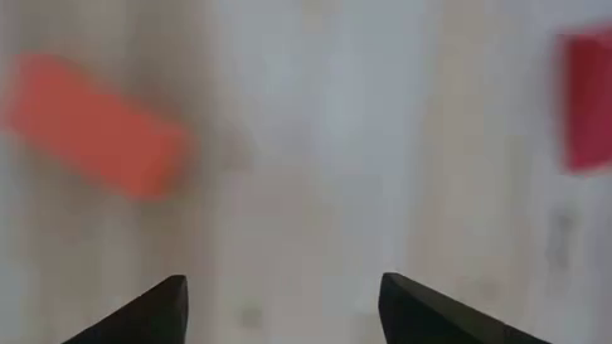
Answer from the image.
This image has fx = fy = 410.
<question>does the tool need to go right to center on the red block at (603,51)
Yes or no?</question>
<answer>yes</answer>
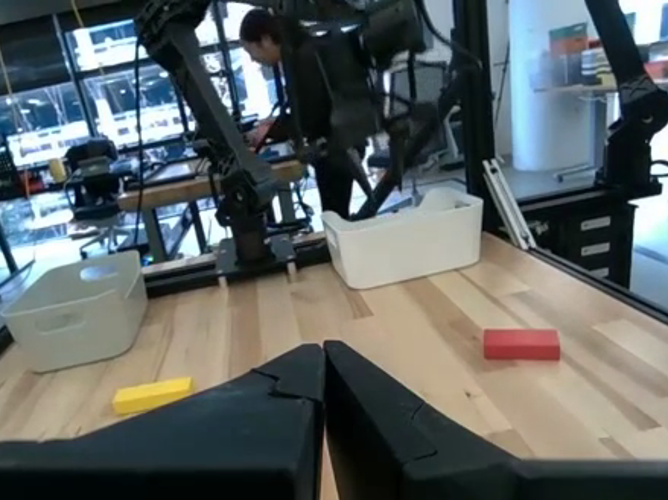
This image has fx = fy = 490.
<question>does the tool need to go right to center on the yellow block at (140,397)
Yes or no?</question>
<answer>no</answer>
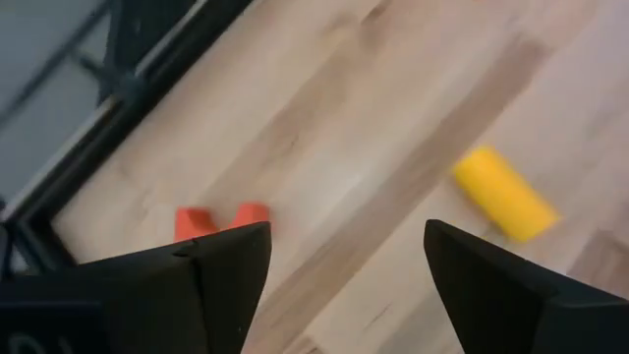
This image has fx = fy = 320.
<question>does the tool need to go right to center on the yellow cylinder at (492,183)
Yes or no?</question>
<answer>yes</answer>
